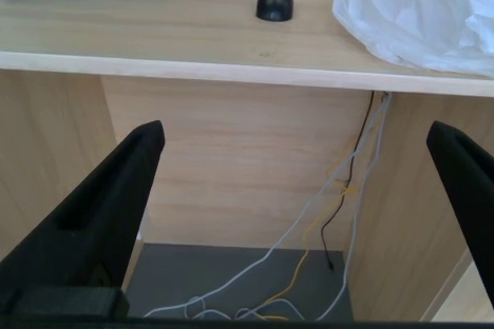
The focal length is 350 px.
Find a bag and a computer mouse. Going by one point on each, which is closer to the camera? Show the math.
Bag: pixel (455, 11), depth ≈ 29.3 cm
Computer mouse: pixel (274, 1), depth ≈ 47.1 cm
Compare the depths: 29.3 < 47.1
Answer: bag
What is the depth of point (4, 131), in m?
0.59
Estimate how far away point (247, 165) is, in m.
1.06
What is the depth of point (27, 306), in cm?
6.3
